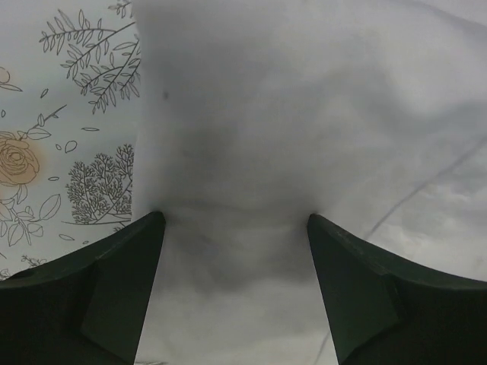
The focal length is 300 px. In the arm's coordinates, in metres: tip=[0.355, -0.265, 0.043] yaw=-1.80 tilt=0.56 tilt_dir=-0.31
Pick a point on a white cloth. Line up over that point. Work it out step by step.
White cloth: pixel (290, 109)
Where the gripper would land: (234, 217)
Error right in the picture: about 0.025 m
Error up in the picture: about 0.054 m
Picture right, in the arm's axes = (cos(yaw), sin(yaw)) = (cos(-1.80), sin(-1.80)) = (-0.227, -0.974)
Picture up, in the arm's axes = (-sin(yaw), cos(yaw)) = (0.974, -0.227)
Move = error right * picture right + error up * picture up = 0.025 * (-0.227, -0.974) + 0.054 * (0.974, -0.227) = (0.047, -0.037) m
Goal = tip + move = (0.355, -0.265) + (0.047, -0.037) = (0.402, -0.302) m
Length of the move = sqrt(0.047^2 + (-0.037)^2) = 0.060 m
Lined up before the move (within 0.02 m)? 0.060 >= 0.02, so no
